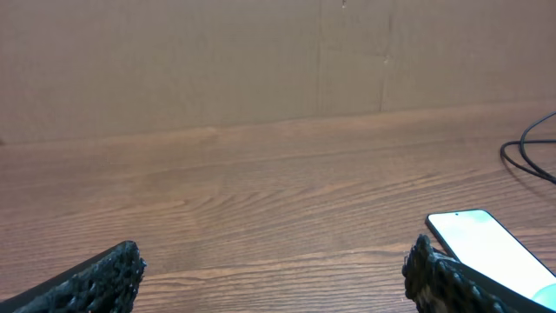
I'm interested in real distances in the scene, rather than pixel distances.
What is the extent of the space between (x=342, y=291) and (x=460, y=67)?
58.9 cm

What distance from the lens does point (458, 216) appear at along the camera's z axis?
1.089 ft

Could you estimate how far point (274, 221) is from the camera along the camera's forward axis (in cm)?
35.3

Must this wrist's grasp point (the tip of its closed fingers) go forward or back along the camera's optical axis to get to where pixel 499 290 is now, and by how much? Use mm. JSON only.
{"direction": "back", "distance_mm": 32}

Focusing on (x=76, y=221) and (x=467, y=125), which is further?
(x=467, y=125)

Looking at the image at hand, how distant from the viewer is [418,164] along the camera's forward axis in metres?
0.45

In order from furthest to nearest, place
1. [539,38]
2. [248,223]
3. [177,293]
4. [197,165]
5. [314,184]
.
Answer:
[539,38], [197,165], [314,184], [248,223], [177,293]

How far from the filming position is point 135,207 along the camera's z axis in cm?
39.2

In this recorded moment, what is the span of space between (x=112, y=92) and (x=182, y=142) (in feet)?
0.58

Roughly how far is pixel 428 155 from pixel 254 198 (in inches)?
11.86

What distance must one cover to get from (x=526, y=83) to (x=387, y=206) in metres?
0.58

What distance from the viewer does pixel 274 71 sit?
1.909 feet

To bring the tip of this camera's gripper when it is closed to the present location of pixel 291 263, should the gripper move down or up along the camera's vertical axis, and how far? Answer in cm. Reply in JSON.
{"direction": "down", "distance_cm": 7.8}

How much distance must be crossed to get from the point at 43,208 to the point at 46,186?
0.214 ft

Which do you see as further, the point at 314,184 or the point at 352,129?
the point at 352,129

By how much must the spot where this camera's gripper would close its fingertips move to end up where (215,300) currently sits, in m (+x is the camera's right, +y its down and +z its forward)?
(-0.059, 0.102, 0.170)

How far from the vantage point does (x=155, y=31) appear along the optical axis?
0.52m

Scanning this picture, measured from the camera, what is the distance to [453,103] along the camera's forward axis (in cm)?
65.9

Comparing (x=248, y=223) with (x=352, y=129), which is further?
(x=352, y=129)

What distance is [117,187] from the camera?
0.44 metres

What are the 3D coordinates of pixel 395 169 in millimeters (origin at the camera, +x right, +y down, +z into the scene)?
(182, 20, 439)

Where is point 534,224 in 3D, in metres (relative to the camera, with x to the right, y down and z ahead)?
(0.299, 0.079, 0.326)

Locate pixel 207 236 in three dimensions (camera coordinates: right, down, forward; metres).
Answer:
(-0.086, 0.094, 0.337)

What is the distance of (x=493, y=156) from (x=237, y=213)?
0.42 meters

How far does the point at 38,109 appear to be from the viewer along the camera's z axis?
0.57 metres

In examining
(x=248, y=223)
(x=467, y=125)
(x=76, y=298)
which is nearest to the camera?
(x=76, y=298)

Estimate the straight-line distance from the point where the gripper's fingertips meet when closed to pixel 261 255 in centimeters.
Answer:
22.6
